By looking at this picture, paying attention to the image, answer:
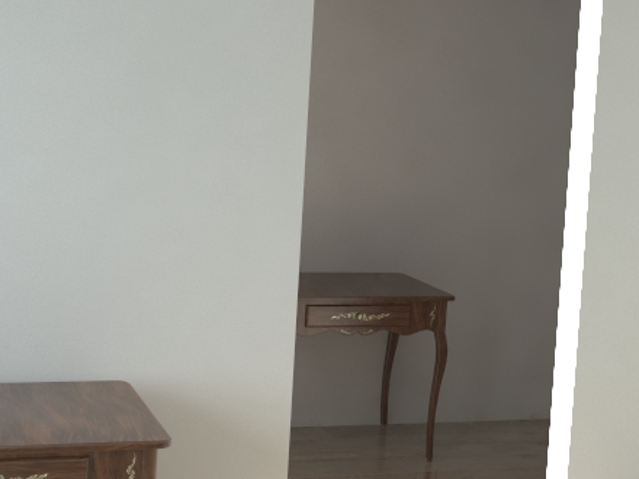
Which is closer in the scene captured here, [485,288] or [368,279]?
[368,279]

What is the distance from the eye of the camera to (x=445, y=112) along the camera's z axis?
18.0 ft

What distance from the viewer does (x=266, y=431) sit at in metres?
3.67

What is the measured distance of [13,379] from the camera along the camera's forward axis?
11.2ft

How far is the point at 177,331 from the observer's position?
3.54m

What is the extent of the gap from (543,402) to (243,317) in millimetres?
2607

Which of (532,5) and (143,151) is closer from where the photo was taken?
(143,151)

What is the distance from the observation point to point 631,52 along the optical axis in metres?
3.88

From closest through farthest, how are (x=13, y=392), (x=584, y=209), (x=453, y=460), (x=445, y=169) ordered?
(x=13, y=392) → (x=584, y=209) → (x=453, y=460) → (x=445, y=169)

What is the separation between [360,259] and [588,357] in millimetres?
1628

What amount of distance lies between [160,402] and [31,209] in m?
0.65

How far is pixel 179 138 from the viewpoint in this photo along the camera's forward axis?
346 cm

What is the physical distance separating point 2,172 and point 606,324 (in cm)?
188

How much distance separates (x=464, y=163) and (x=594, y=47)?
1.71m

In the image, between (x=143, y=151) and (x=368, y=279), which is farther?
(x=368, y=279)

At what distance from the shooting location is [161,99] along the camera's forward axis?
3429mm

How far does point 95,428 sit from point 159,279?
2.09ft

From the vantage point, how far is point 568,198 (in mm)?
4008

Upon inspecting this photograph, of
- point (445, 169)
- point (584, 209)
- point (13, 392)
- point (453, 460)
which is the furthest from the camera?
point (445, 169)

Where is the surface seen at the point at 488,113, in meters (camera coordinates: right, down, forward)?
(0.73, -0.54, 5.55)

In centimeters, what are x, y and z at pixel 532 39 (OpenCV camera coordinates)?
(92, -86, 557)

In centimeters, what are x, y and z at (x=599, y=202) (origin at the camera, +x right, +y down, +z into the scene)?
(84, -11, 392)

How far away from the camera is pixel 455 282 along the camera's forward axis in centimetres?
561
